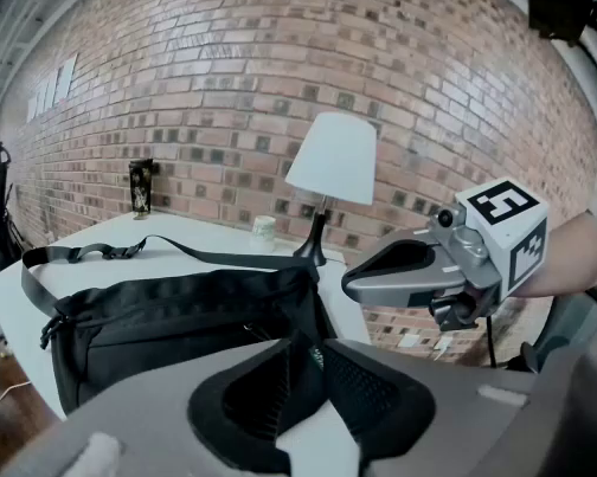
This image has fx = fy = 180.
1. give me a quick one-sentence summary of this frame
A black bag with a long strap lies on a white table near a lamp, with gripper jaws in the foreground and a second gripper on the right.
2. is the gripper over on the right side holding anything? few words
No, it looks empty
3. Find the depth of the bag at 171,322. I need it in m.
0.157 m
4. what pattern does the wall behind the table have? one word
Brick
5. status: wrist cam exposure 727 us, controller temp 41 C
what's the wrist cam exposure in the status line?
The wrist cam exposure is 727 us.
